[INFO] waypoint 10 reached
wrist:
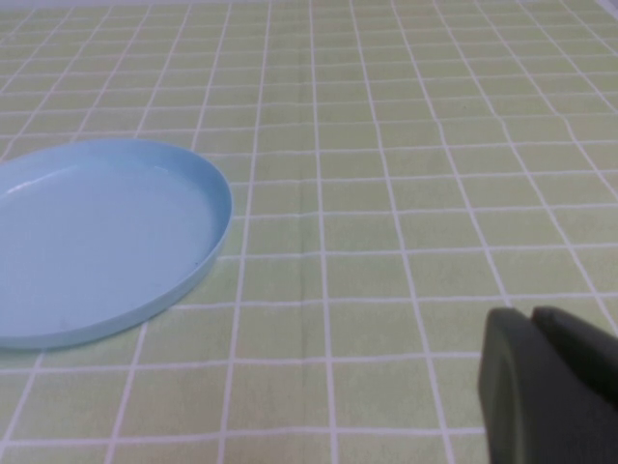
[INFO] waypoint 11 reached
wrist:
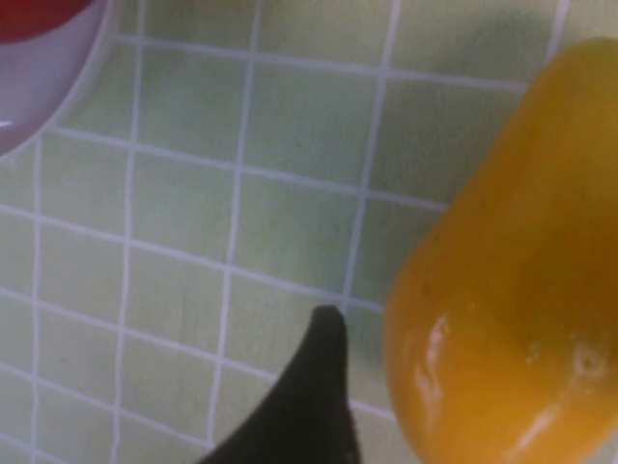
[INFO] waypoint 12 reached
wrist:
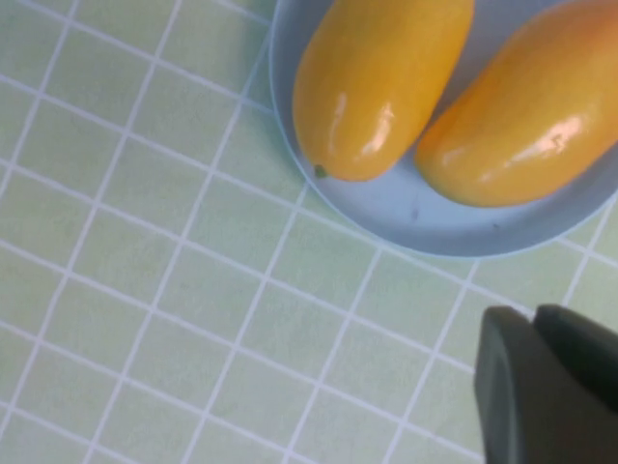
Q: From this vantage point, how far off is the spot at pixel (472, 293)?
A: roughly 0.313 m
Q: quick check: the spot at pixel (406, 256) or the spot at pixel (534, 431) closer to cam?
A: the spot at pixel (534, 431)
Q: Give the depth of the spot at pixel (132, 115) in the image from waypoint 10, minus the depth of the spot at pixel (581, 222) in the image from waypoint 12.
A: 0.179 m
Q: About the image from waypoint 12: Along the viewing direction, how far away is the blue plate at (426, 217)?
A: roughly 0.310 m
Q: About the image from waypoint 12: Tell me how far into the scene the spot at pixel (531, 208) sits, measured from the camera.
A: roughly 0.301 m
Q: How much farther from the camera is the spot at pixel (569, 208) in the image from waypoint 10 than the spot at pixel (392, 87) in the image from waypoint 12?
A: 0.115 m
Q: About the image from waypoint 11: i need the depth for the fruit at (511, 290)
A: roughly 0.146 m
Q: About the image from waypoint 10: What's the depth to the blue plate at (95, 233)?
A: roughly 0.355 m
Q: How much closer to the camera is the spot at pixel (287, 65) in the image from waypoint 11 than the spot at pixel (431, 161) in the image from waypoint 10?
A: 0.215 m
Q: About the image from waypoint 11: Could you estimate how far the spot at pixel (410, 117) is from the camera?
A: roughly 0.192 m
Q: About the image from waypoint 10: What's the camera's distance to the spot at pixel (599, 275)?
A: roughly 0.325 m
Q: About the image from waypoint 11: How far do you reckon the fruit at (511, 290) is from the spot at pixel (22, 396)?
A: roughly 0.240 m
